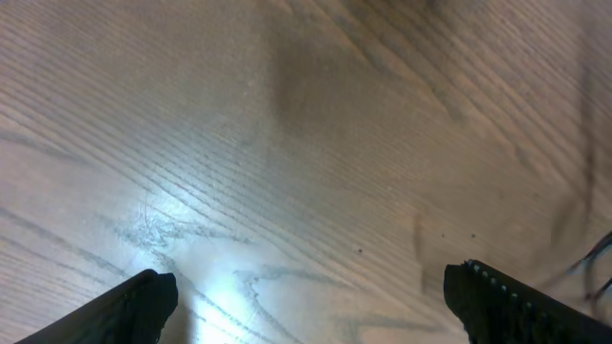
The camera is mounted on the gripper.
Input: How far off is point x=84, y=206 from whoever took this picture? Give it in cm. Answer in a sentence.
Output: From the lens, point x=84, y=206 is about 25 centimetres away.
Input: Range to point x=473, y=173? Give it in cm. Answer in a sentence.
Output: The range from the camera to point x=473, y=173 is 29 centimetres.
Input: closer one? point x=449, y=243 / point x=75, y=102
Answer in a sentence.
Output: The nearer to the camera, of point x=449, y=243 and point x=75, y=102, is point x=75, y=102.
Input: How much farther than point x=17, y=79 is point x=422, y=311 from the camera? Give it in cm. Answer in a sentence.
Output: The offset in depth of point x=422, y=311 relative to point x=17, y=79 is 8 centimetres.
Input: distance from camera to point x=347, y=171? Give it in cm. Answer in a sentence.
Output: Point x=347, y=171 is at a depth of 27 centimetres.
